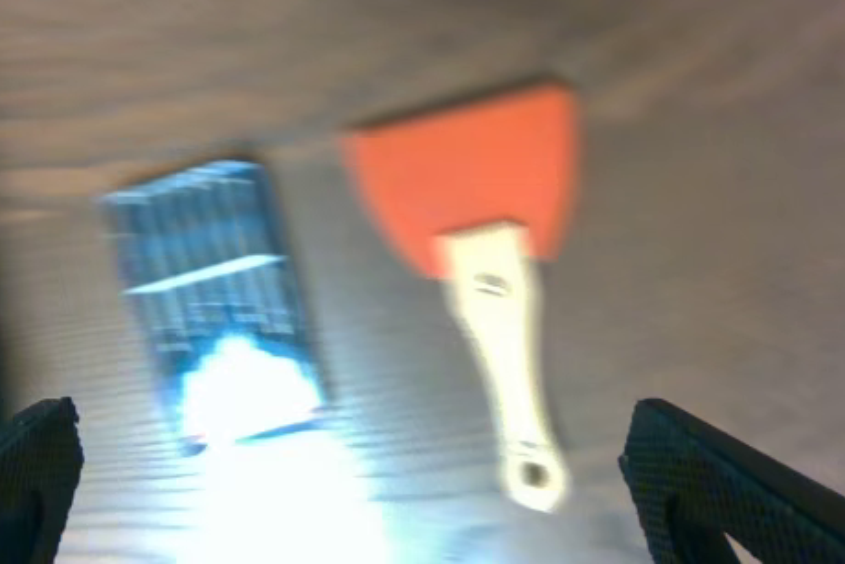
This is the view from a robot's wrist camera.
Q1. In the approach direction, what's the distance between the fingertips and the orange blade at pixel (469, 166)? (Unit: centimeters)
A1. The remaining forward travel before the fingers are even with the orange blade at pixel (469, 166) is 18.6 centimeters.

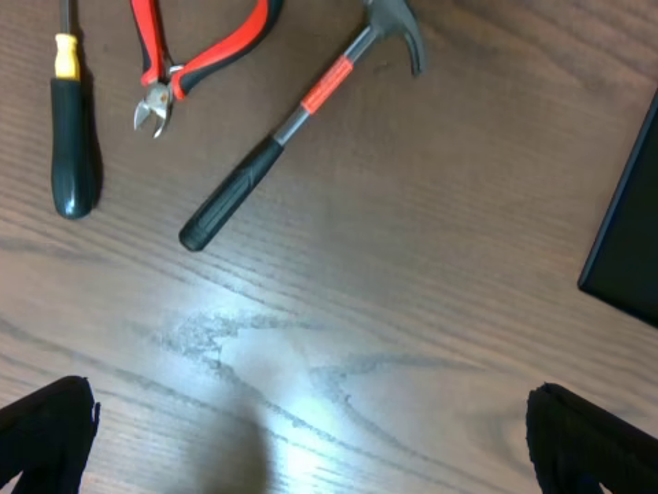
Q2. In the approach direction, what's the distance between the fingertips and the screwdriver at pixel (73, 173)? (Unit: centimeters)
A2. The remaining forward travel before the fingers are even with the screwdriver at pixel (73, 173) is 16.7 centimeters.

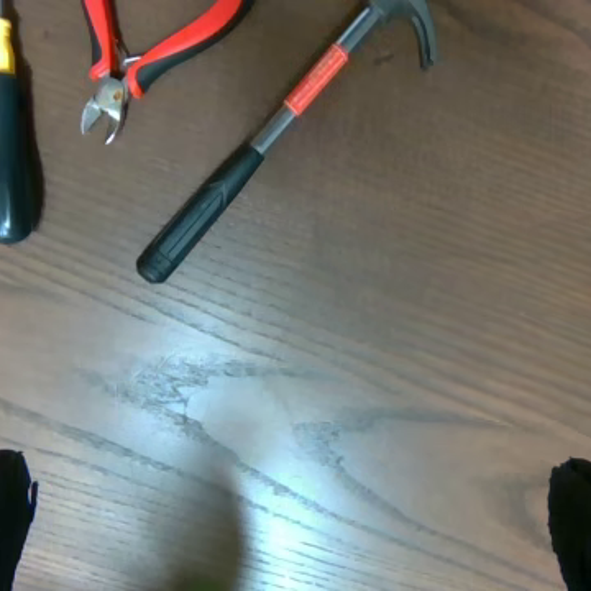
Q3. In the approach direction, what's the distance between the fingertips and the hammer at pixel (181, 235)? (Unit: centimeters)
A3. The remaining forward travel before the fingers are even with the hammer at pixel (181, 235) is 17.2 centimeters.

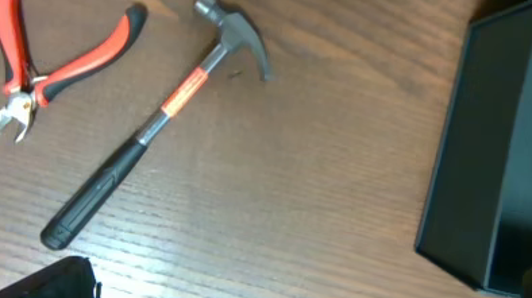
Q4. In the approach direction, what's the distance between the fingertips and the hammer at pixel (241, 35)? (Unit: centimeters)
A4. The remaining forward travel before the fingers are even with the hammer at pixel (241, 35) is 21.2 centimeters.

